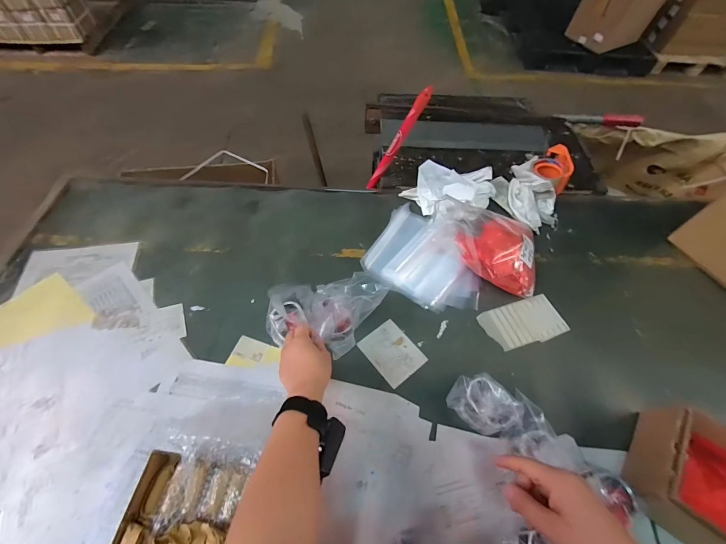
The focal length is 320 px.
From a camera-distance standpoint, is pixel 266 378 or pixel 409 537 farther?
pixel 266 378

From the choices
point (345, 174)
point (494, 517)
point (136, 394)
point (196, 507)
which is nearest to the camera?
point (196, 507)

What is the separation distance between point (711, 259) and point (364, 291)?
0.880 metres

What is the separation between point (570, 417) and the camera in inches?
21.33

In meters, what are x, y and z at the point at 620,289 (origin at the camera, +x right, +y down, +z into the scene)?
(0.520, 0.035, 0.643)

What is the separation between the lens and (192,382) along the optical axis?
1.788 feet

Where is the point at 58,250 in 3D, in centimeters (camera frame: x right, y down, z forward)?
(-64.1, -4.5, 66.8)

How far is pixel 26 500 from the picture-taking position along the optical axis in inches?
17.64

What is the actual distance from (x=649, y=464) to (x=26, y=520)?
880mm

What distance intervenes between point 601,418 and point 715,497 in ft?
0.469

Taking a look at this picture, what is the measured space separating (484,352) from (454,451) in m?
0.181

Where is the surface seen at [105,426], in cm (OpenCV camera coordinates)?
(-40.6, 24.3, 50.1)

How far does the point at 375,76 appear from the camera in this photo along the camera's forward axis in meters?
2.278

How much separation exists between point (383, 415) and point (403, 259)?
0.301 meters

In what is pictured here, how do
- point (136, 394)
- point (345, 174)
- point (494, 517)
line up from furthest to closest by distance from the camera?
point (345, 174) → point (136, 394) → point (494, 517)

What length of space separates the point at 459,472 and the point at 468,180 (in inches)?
23.02

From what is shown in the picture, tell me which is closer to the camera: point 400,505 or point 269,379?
point 400,505

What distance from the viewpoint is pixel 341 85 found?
7.493 ft

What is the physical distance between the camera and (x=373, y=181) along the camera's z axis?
85.2cm

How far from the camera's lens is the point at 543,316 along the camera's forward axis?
0.624 metres

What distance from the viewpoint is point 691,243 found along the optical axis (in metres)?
0.799

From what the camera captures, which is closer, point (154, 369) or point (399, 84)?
point (154, 369)

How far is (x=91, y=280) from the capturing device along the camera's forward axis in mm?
643
